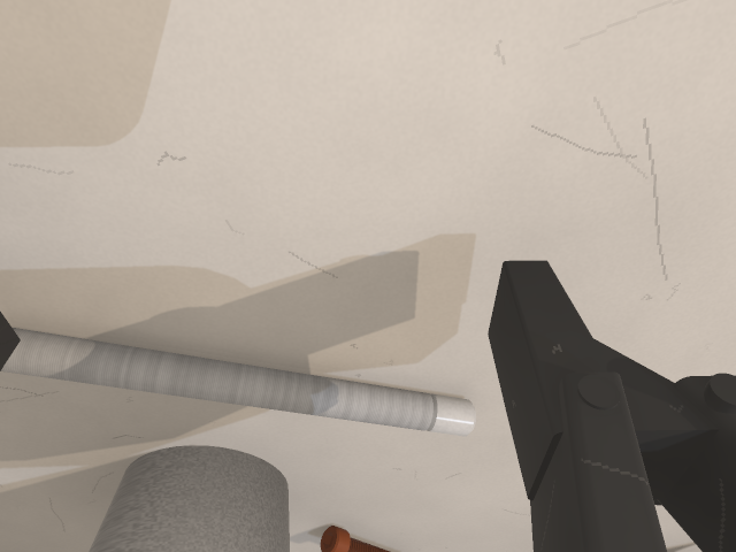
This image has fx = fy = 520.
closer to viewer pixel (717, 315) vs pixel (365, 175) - Pixel (365, 175).
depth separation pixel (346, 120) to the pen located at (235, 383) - 1.2 inches.
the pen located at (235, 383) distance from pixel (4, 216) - 2.0 inches.
